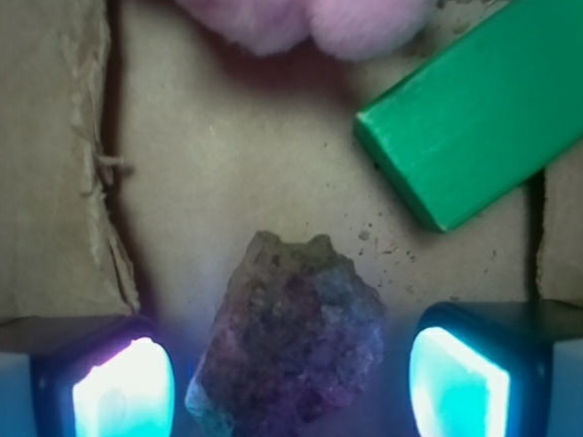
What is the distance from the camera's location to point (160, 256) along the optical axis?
7.4 cm

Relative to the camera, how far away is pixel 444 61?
0.203 ft

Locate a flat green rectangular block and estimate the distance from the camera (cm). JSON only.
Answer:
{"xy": [495, 100], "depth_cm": 6.1}

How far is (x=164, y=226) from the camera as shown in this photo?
7.4cm

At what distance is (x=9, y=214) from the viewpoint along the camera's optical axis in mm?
70

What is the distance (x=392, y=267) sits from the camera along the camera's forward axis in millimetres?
77

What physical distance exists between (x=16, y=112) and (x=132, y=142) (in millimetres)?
29

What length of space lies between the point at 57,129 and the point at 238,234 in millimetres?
48

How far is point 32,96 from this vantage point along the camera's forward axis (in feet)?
0.230

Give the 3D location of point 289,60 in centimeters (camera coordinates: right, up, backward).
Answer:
(0.0, 3.7, -7.7)

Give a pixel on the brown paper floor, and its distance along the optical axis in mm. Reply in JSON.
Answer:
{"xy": [252, 164], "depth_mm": 76}

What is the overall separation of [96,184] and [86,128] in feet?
0.042

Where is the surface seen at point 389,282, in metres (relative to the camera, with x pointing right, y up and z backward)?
(0.023, -0.015, -0.077)

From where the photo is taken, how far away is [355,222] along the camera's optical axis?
7.7cm

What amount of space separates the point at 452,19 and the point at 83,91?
8.8 centimetres

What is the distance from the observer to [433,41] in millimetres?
78
